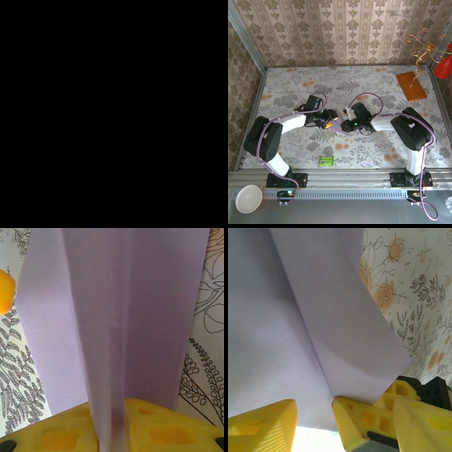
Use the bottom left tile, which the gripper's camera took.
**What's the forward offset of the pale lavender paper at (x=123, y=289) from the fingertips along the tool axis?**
approx. 1.1 in

